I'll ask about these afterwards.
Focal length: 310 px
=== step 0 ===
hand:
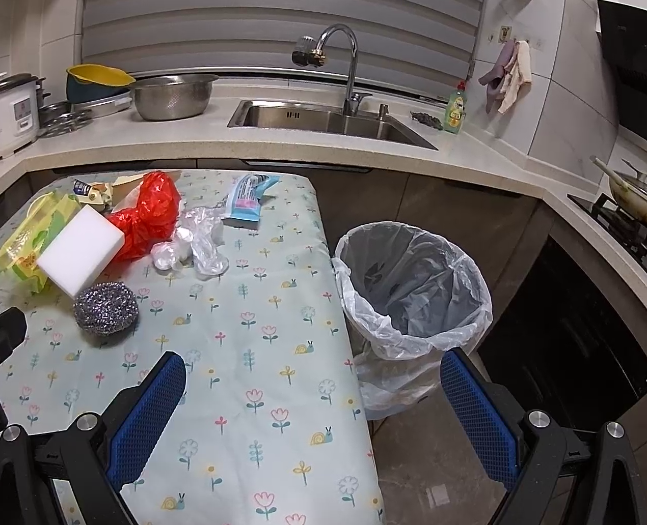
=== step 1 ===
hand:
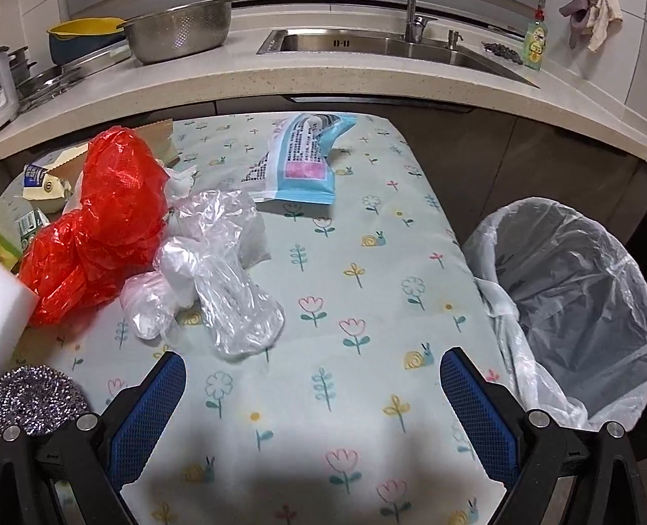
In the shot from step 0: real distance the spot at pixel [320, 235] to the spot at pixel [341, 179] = 11 in.
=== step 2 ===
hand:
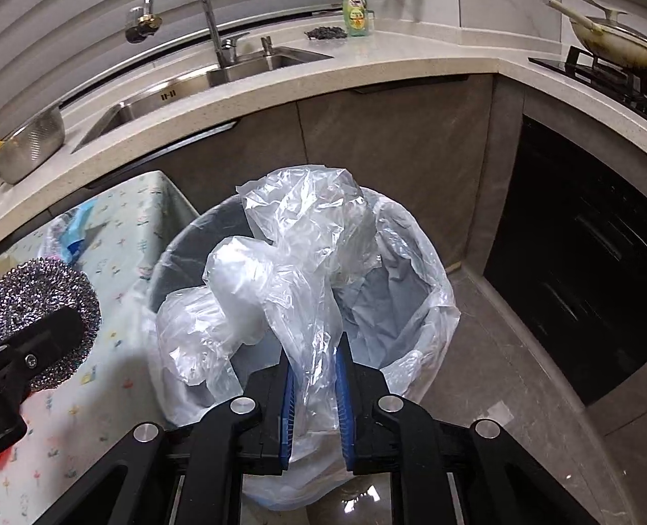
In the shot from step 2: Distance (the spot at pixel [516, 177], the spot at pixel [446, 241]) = 12 in.
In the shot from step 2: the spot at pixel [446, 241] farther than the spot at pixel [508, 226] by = 6 in.
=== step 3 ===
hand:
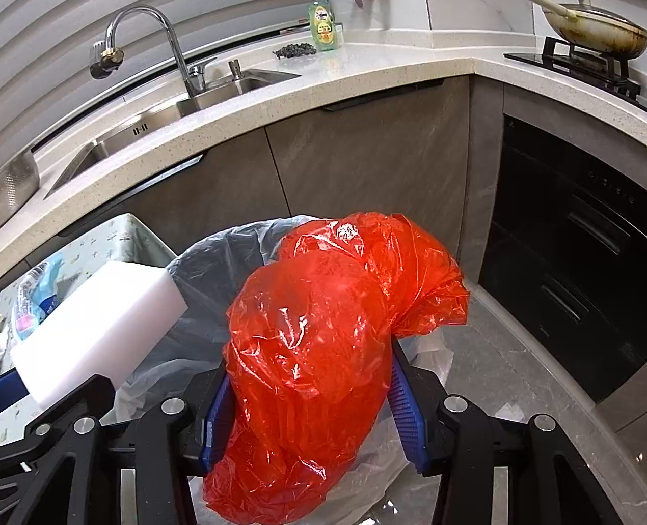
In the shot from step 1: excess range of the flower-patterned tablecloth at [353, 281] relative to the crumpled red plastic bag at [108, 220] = 2 in.
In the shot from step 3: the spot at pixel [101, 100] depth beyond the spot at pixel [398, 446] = 22 in.
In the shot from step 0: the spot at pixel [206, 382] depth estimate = 10 in.
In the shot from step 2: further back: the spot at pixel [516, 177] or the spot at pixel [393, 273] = The spot at pixel [516, 177].
